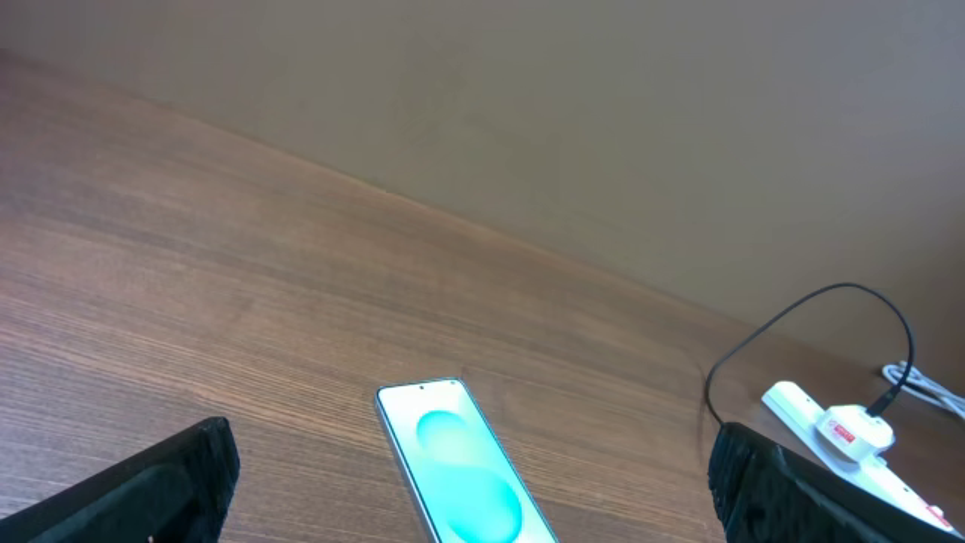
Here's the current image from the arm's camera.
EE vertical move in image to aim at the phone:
down
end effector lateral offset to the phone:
left 6 millimetres
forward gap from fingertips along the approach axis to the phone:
127 millimetres
